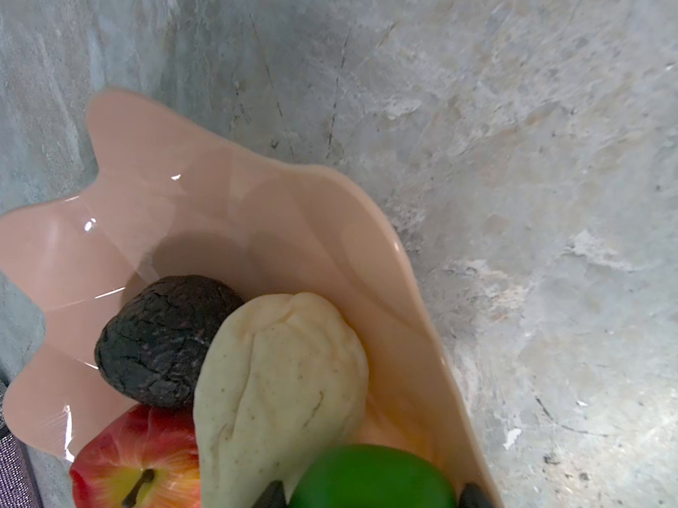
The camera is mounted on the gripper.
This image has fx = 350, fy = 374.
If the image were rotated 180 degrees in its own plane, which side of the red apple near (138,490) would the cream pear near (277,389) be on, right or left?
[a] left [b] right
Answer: [a]
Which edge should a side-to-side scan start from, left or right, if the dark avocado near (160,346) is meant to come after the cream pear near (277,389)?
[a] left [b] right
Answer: [b]
